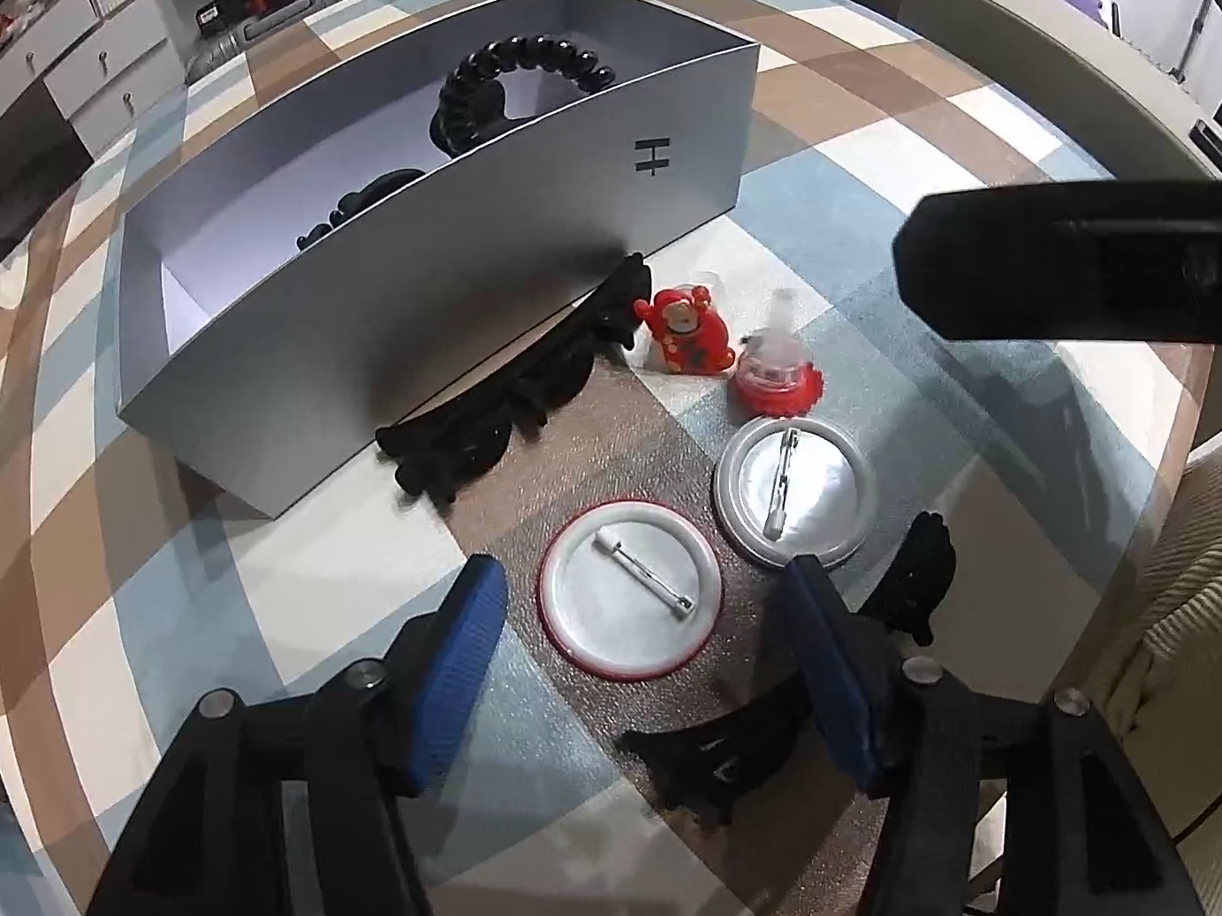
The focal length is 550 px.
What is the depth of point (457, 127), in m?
0.122
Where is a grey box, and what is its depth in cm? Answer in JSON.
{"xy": [360, 324], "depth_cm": 10.7}
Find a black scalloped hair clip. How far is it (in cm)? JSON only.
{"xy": [511, 395], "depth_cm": 13.3}
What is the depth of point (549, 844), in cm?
9.5
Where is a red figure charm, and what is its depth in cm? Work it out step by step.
Position in the image: (687, 337)
Edge pixels: (653, 349), (722, 318)
Span in the image = sqrt((722 - 653)^2 + (349 - 318)^2) = 76 px
Real span: about 2.0 cm
Distance from the camera = focal length * real span / span in the image = 550 * 2.0 / 76 = 14.5 cm
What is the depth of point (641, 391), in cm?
14.5
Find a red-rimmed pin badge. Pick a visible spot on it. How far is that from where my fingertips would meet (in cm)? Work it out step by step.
Where the fingertips would meet: at (642, 574), depth: about 13.1 cm
Red-rimmed pin badge: at (632, 591), depth: about 12.0 cm
Forward = object depth - fingertip depth = 12.0 - 13.1 = -1.1 cm
Right of the fingertips: about -0.2 cm
Down from the fingertips: about 0.1 cm
Distance = sqrt(forward^2 + right^2 + down^2) = sqrt((-1.1)^2 + (-0.2)^2 + 0.1^2) = 1.1 cm
